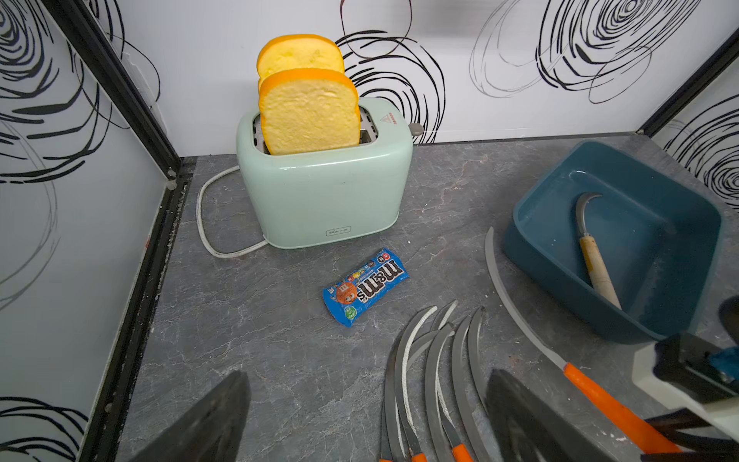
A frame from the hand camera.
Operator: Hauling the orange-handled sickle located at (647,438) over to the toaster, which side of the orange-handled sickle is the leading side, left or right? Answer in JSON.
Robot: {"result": "left"}
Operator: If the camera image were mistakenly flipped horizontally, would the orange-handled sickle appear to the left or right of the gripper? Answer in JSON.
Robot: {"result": "left"}
